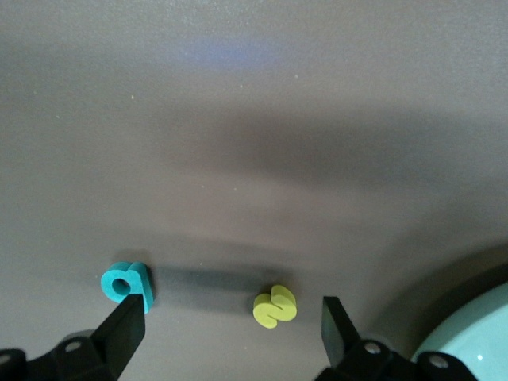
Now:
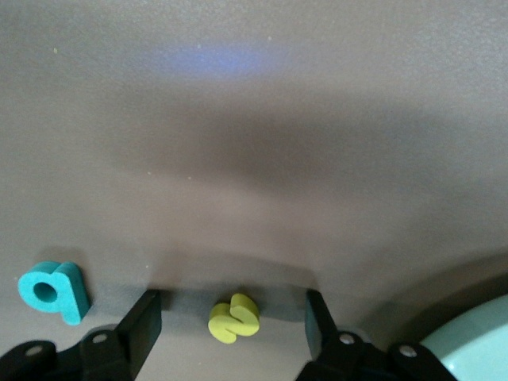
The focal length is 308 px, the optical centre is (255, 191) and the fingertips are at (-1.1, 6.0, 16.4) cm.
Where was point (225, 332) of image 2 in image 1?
[268, 318]
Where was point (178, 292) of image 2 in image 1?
[226, 284]
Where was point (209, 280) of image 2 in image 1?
[252, 273]
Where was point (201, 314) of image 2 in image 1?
[246, 303]
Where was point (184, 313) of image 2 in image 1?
[232, 302]
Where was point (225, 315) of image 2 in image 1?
[267, 303]
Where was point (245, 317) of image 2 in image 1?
[284, 305]
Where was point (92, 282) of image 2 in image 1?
[156, 278]
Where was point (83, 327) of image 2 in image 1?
[148, 317]
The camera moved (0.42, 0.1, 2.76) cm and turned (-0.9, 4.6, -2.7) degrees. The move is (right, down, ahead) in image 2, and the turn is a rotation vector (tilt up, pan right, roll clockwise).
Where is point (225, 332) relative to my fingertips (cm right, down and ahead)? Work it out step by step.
Same point in image 1: (268, 318)
Lens distortion: small
With the camera's turn undone = (268, 318) rotated by (0.9, -4.6, 2.7) degrees = (237, 312)
Shift in y = 312 - 332 = -20 px
Pixels from centre = 312 - 191 = 121 px
Depth = (focal length × move down - pixels from centre × move ahead) / shift = (308 × 0.1 - 121 × 2.76) / (-20) = (30.8 - 333.96) / (-20) = -303.16 / (-20) = 15.2 cm
Right of the camera = (x - centre x) × depth / focal length = (225 - 255) × 15.2 / 308 = -1.5 cm
Down from the camera = (y - centre y) × depth / focal length = (332 - 191) × 15.2 / 308 = 7.0 cm
From the fingertips = (right, down, depth) - fingertips = (-1.5, 7.0, 15.2) - (-1.1, 6.0, 16.4) = (-0.4, 1.0, -1.2) cm
Between the fingers? yes
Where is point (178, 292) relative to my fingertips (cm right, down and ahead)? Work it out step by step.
Same point in image 1: (226, 284)
Lens distortion: small
With the camera's turn undone = (226, 284) rotated by (0.9, -4.6, 2.7) degrees = (197, 278)
Shift in x = 197 - 178 = 19 px
Pixels from centre = 197 - 255 = -58 px
Depth = (focal length × move right - pixels from centre × move ahead) / shift = (308 × 0.42 - (-58) × 2.76) / 19 = (129.36 - (-160.08)) / 19 = 289.44 / 19 = 15.2 cm
Right of the camera = (x - centre x) × depth / focal length = (178 - 255) × 15.2 / 308 = -3.8 cm
Down from the camera = (y - centre y) × depth / focal length = (292 - 191) × 15.2 / 308 = 5.0 cm
From the fingertips = (right, down, depth) - fingertips = (-3.8, 5.0, 15.2) - (-1.1, 6.0, 16.4) = (-2.7, -1.0, -1.2) cm
Between the fingers? maybe
